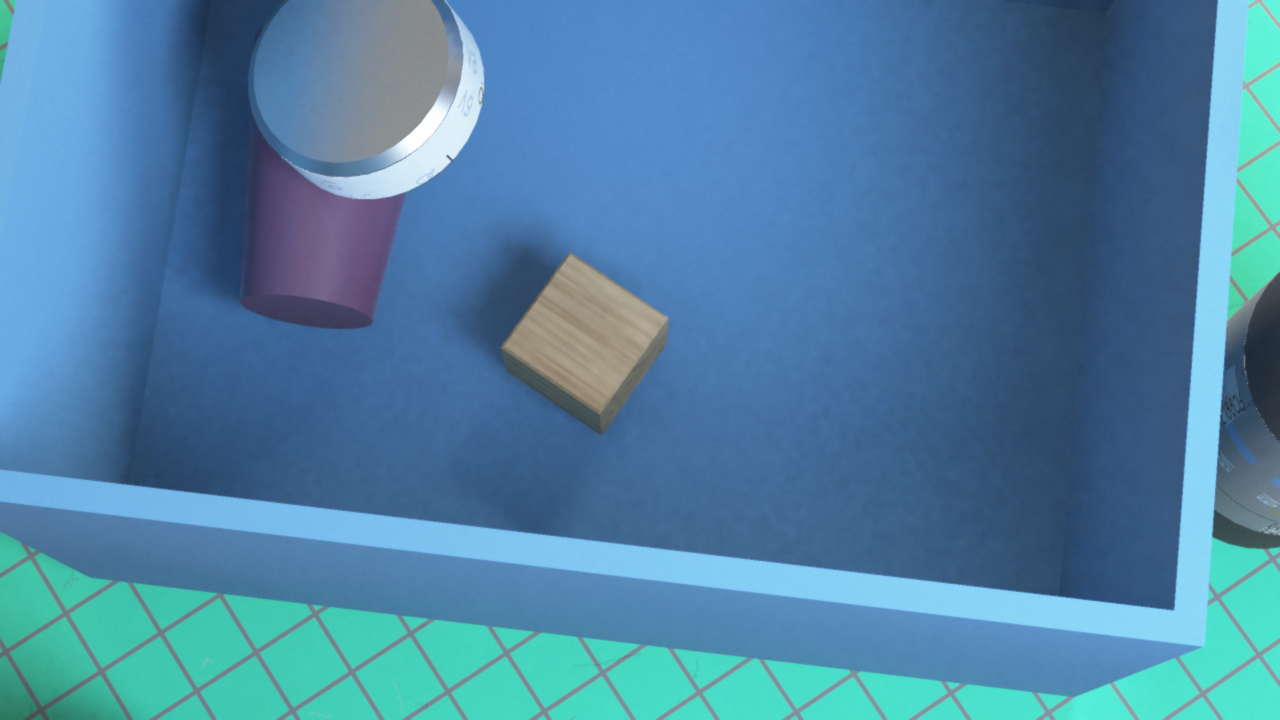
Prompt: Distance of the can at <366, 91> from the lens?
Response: 84.7 cm

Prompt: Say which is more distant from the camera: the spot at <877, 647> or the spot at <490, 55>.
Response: The spot at <490, 55>

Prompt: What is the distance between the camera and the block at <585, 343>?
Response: 89.8 cm

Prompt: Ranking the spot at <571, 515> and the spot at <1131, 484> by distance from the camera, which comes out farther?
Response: The spot at <571, 515>

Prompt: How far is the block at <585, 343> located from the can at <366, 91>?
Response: 13.3 cm

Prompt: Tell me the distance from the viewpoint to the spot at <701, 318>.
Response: 94.9 cm

